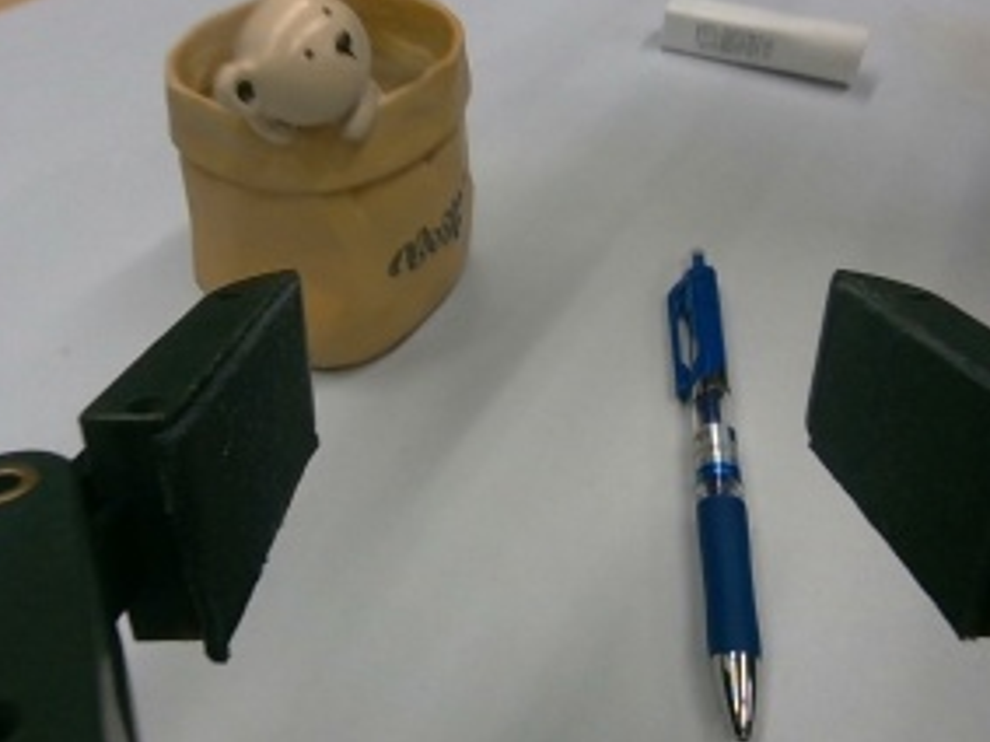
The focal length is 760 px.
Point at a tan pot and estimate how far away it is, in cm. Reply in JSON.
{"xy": [348, 211], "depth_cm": 18.3}
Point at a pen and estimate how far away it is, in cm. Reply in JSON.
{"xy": [697, 351], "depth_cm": 21.6}
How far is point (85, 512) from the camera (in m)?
0.069
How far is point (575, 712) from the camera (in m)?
0.160
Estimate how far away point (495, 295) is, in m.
0.244
